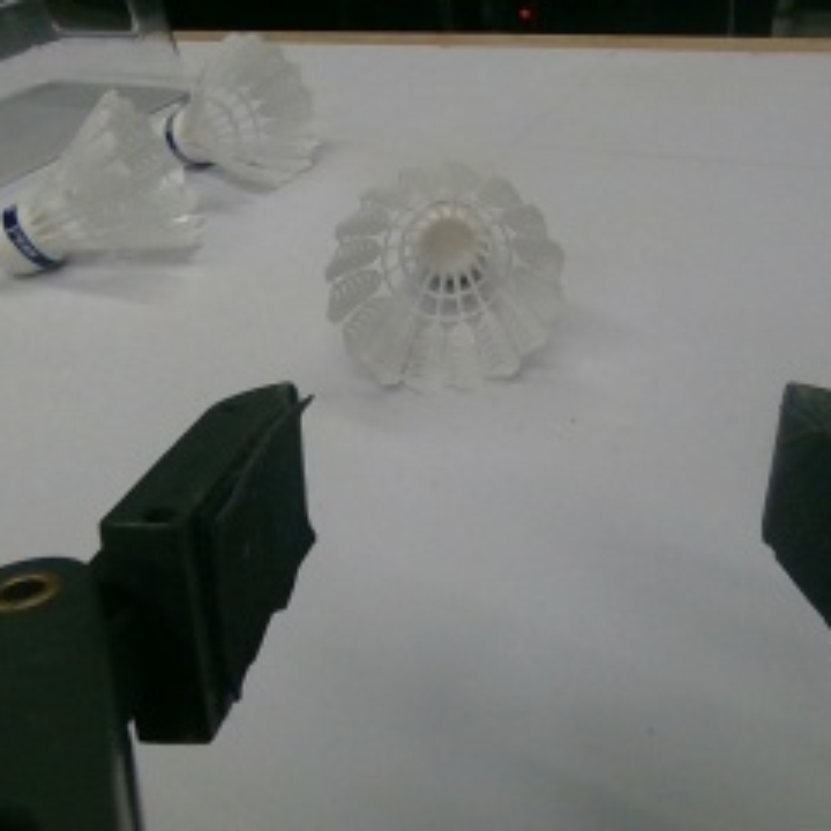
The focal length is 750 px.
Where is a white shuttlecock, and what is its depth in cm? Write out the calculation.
Position in the image: (448, 257)
Edges: (331, 285), (559, 267)
Size in the image = √((559 − 331)² + (285 − 267)²) = 229 px
Physical size ≈ 6.2 cm
Depth = focal length × physical size / size in the image = 750 × 6.2 / 229 = 20.3 cm
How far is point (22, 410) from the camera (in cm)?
23.0
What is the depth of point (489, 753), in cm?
13.4
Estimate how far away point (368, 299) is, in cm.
20.9
